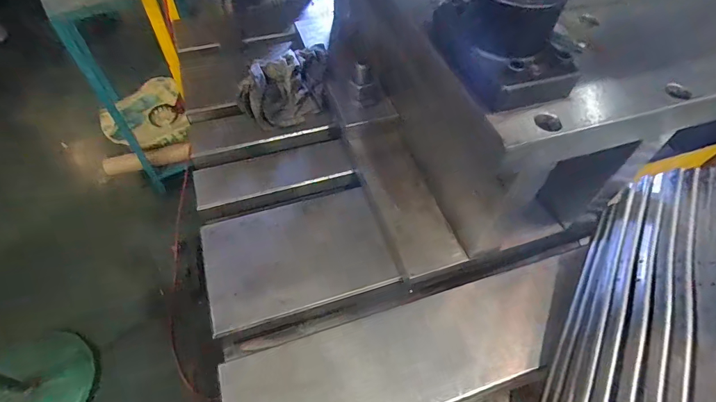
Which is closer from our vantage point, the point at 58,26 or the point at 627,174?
the point at 627,174

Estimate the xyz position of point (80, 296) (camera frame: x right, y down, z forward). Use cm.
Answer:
(-101.8, 35.1, 144.4)

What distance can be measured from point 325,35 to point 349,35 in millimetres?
59

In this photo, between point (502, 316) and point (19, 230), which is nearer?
point (502, 316)

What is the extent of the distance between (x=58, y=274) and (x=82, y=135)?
2.621ft

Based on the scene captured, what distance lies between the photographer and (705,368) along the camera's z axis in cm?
30.0

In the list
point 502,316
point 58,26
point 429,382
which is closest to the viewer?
point 429,382

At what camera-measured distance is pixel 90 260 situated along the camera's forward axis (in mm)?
1547

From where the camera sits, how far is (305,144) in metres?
0.617

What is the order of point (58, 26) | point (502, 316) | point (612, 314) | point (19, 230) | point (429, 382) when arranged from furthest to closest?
point (19, 230) → point (58, 26) → point (502, 316) → point (429, 382) → point (612, 314)

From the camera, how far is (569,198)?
1.549 feet

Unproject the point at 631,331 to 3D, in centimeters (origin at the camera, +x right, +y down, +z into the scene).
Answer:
(23.9, 11.4, 34.5)

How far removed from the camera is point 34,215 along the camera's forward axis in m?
1.480

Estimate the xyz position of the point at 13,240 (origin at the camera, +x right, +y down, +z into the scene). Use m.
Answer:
(-1.221, 0.140, 1.396)

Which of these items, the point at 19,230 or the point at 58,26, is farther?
the point at 19,230

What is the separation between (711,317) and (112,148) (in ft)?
7.556

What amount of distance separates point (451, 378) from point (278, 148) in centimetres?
39.5

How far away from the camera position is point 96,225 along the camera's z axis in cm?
163.5

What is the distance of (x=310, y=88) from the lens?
641mm

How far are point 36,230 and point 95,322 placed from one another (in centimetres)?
42.5

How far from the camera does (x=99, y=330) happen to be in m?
1.359

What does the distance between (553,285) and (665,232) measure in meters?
0.140

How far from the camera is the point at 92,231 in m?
1.613
